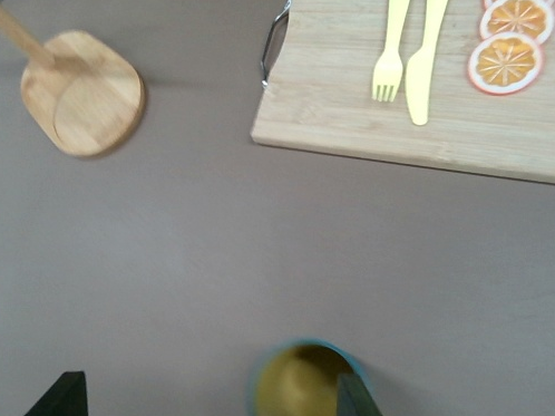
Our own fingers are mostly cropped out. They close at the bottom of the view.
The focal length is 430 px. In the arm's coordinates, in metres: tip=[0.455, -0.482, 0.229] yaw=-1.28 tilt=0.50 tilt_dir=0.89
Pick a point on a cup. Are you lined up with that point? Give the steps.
Cup: at (293, 381)
Where the gripper would land: (306, 384)
Error right in the image: about -0.011 m
Error up in the image: about 0.002 m
Image right, in the arm's axes = (cos(yaw), sin(yaw)) = (cos(-1.28), sin(-1.28)) = (0.287, -0.958)
Image up, in the arm's axes = (-sin(yaw), cos(yaw)) = (0.958, 0.287)
Move = error right * image right + error up * image up = -0.011 * (0.287, -0.958) + 0.002 * (0.958, 0.287) = (-0.001, 0.011) m
Target = tip + move = (0.455, -0.482) + (-0.001, 0.011) = (0.454, -0.471) m
Length of the move = sqrt((-0.001)^2 + 0.011^2) = 0.011 m
Lined up (within 0.02 m)? 0.011 < 0.02, so yes
